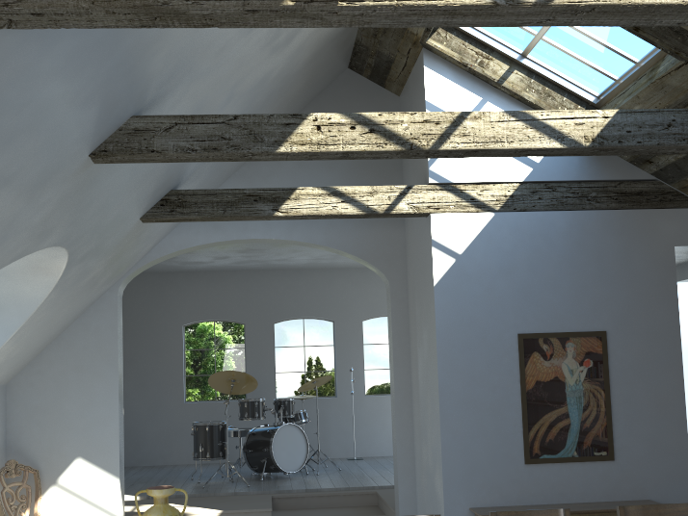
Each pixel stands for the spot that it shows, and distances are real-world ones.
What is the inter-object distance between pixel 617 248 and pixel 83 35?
4883 millimetres

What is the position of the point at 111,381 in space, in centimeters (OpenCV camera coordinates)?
(-216, 115, 784)

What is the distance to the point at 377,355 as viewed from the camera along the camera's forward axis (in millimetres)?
13371

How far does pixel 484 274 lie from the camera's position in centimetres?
699

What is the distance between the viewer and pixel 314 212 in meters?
6.95

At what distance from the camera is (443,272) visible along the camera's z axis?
6960mm

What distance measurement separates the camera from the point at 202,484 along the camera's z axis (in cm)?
1029

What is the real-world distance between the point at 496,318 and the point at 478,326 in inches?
6.6

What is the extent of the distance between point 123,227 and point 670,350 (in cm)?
453

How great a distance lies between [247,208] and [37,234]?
2026mm

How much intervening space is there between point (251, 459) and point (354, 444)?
2396 mm

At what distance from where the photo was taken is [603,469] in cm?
686

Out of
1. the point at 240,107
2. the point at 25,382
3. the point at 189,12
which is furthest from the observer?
the point at 25,382

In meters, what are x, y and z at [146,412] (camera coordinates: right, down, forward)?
(-2.99, 2.35, 12.83)

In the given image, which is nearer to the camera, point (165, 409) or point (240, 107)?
point (240, 107)

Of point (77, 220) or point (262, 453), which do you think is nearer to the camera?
point (77, 220)

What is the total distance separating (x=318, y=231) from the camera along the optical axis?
26.9ft

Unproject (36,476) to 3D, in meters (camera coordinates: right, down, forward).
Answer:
(-2.79, 1.97, 7.60)

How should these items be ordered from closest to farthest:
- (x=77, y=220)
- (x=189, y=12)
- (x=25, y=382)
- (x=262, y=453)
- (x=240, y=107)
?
(x=189, y=12) → (x=77, y=220) → (x=240, y=107) → (x=25, y=382) → (x=262, y=453)

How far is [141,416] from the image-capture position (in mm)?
12816

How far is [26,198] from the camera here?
465 cm

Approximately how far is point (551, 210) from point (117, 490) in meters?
4.60

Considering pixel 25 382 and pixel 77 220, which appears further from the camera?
pixel 25 382
